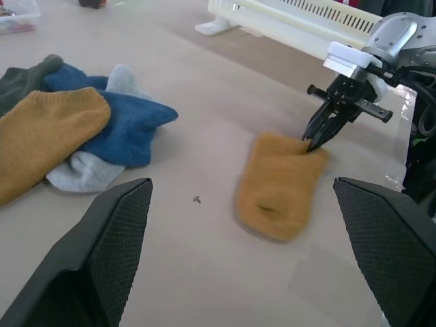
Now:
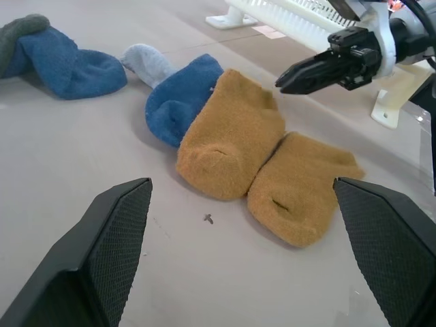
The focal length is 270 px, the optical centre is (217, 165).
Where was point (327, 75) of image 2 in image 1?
moved
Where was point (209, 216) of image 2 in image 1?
[197, 197]
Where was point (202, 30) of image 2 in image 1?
[192, 39]
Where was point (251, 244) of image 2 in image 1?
[232, 217]
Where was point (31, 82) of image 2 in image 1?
hidden
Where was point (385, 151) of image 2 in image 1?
[362, 130]
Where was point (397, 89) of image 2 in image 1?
hidden
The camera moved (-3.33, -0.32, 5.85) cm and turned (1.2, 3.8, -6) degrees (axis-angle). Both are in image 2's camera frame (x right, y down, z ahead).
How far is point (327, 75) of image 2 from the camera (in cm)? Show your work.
Match in image 1: it moved, so can't triangulate
Depth ≈ 28.5 cm
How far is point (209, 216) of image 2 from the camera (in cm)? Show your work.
Match in image 1: (197, 197)
Lens distortion: small
With the camera's turn undone = (197, 197) rotated by (-1.2, -3.8, 6) degrees = (175, 200)
Disparity in x = 175 − 209 = -34 px
Pixels from centre = 175 − 217 = -42 px
Depth = (focal length × move right − pixels from centre × move ahead) / disparity = (270 × (-3.33) − (-42) × 5.85) / (-34) = (-899.1 − (-245.7)) / (-34) = -653.4 / (-34) = 19.2 cm
